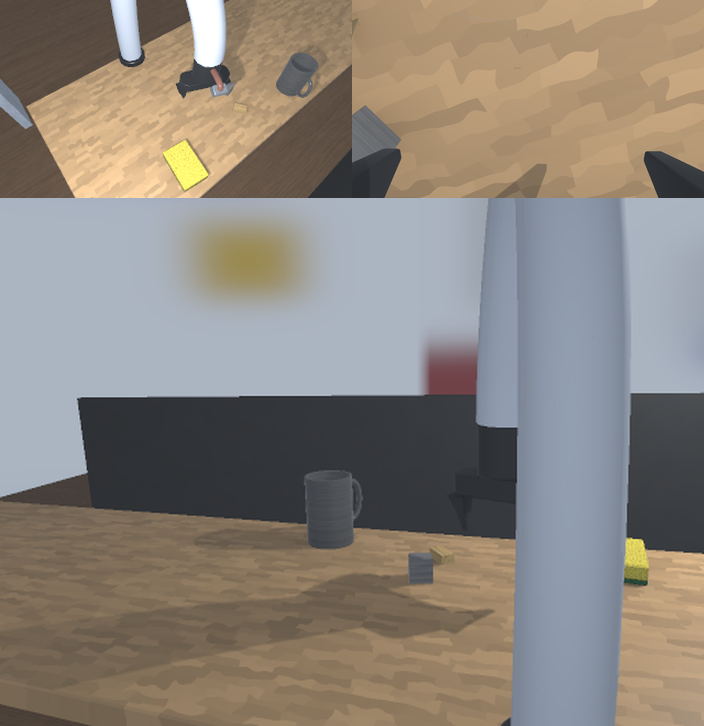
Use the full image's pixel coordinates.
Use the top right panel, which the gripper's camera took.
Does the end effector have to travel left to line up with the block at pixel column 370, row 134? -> yes
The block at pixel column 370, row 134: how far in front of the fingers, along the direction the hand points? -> approximately 5.4 centimeters
